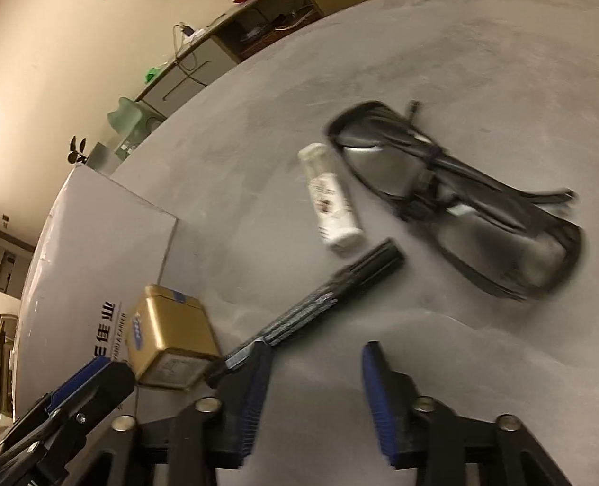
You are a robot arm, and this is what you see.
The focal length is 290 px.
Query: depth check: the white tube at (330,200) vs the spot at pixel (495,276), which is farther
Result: the white tube at (330,200)
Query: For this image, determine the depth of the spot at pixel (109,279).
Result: 20.8 cm
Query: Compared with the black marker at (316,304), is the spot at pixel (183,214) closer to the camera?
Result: nope
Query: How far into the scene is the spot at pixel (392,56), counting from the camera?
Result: 20.4 cm
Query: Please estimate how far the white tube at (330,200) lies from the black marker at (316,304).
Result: 5.6 cm
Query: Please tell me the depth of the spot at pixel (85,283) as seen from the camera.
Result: 18.8 cm
